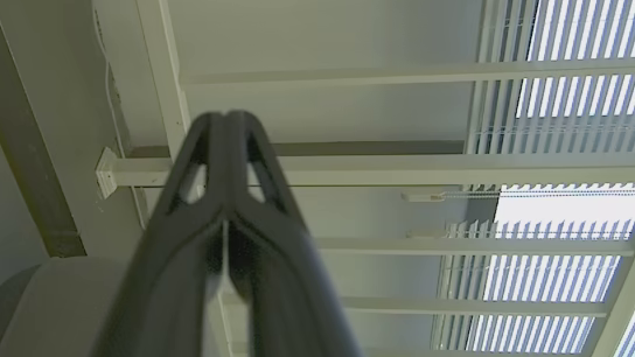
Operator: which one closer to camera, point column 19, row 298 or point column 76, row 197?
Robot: point column 19, row 298
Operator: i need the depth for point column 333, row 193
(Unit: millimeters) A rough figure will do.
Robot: approximately 1285 mm
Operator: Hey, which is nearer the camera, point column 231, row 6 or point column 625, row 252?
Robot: point column 231, row 6
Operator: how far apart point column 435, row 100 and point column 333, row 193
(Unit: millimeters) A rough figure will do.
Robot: approximately 308 mm
